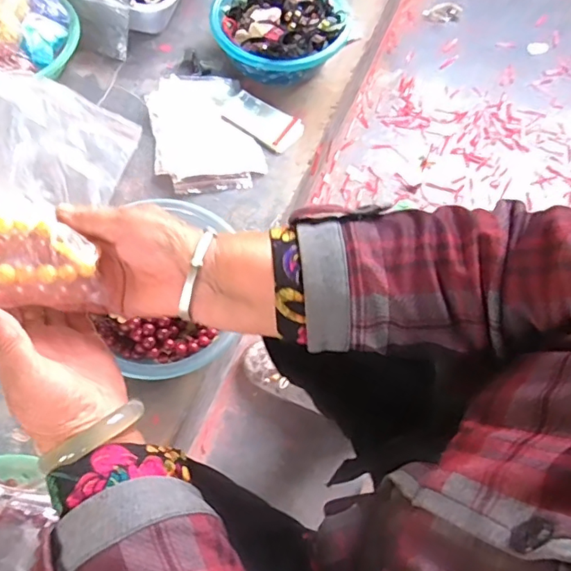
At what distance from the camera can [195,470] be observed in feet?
1.435

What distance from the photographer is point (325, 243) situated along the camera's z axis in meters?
0.331

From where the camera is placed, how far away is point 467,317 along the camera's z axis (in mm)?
340

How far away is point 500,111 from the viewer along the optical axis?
45.37 inches

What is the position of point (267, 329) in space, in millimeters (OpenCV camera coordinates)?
(-14, 31, 351)

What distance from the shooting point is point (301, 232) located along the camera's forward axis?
0.343 meters

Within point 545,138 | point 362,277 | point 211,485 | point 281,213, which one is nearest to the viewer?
point 362,277

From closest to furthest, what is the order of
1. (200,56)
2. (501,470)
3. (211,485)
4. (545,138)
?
1. (501,470)
2. (211,485)
3. (200,56)
4. (545,138)

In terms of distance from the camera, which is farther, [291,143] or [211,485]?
[291,143]

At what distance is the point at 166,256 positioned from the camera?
0.328 metres

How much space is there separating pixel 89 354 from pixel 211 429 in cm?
49.2

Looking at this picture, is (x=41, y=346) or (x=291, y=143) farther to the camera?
(x=291, y=143)

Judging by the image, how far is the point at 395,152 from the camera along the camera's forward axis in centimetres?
107.0

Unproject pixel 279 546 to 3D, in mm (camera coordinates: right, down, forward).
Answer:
(-6, 218, 425)

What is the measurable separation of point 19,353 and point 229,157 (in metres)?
0.564

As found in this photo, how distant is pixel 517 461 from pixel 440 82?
110.7cm

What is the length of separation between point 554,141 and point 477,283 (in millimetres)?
956

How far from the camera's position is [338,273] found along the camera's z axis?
1.082 ft

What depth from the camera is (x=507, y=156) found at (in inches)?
43.42

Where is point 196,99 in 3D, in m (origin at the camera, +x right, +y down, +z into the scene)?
(-0.149, -0.306, 0.827)

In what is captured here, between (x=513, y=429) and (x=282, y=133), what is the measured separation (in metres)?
0.647

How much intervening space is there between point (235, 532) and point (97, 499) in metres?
0.163

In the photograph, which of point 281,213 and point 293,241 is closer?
point 293,241
